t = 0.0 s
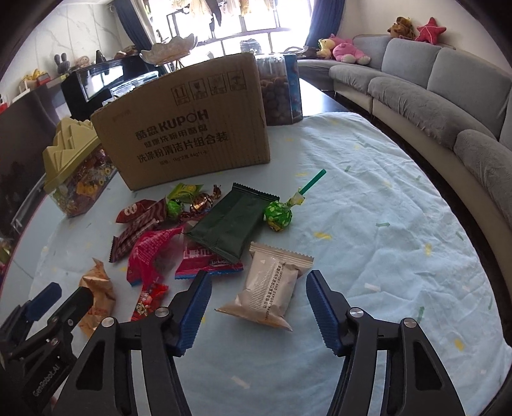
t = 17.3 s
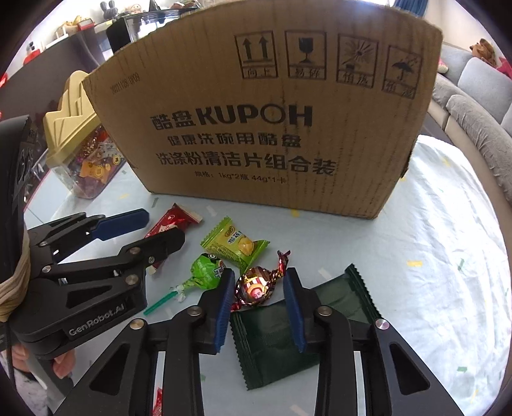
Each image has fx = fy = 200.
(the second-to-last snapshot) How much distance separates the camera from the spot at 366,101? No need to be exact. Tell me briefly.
Roughly 987 millimeters.

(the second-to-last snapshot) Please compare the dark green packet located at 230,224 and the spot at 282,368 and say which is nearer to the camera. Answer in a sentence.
The spot at 282,368 is closer.

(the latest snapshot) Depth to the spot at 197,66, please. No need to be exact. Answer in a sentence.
The depth is 71 millimeters.

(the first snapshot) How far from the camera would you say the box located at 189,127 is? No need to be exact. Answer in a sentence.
Its depth is about 208 millimeters.

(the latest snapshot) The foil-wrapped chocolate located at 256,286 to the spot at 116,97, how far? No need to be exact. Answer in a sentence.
I get 162 millimeters.

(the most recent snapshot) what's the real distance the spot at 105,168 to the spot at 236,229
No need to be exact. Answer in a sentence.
It's about 243 millimeters.

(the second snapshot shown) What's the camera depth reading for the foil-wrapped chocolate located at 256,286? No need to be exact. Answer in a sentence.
Its depth is about 115 millimeters.

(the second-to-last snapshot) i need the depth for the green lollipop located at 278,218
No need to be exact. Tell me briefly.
169 millimeters, roughly.

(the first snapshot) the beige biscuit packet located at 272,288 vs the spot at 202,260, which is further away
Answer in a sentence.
The farther one is the spot at 202,260.

